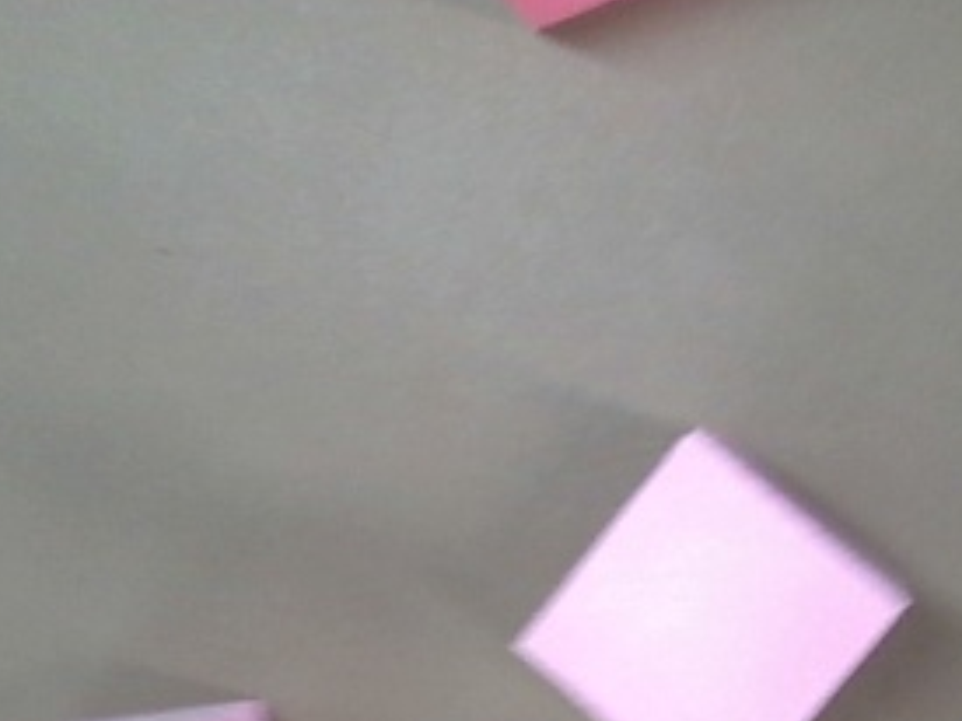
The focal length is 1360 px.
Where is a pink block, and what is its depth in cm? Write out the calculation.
Location: (718, 617)
Edges: (603, 536), (815, 713)
Size in the image = sqrt((815 - 603)**2 + (713 - 536)**2) = 276 px
True size ~ 6.0 cm
Depth = focal length * true size / size in the image = 1360 * 6.0 / 276 = 29.6 cm
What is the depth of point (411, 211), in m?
0.364
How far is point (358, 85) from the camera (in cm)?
36.4
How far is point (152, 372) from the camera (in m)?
0.384
